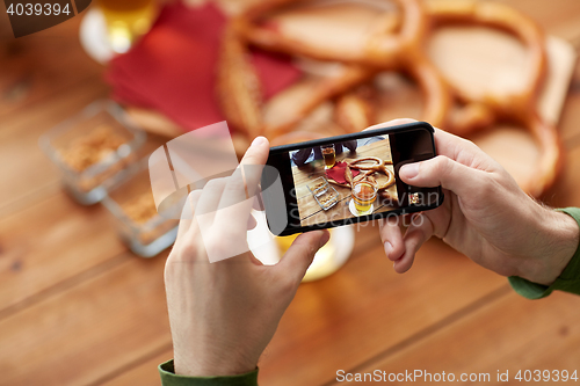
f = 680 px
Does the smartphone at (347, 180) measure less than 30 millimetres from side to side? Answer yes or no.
No.
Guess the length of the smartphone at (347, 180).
Looks like 123 millimetres.
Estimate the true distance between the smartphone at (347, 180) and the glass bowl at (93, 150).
Just about 291 millimetres.
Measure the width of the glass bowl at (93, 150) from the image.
I'd say 93 millimetres.
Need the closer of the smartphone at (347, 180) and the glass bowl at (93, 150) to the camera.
The smartphone, by the look of it.
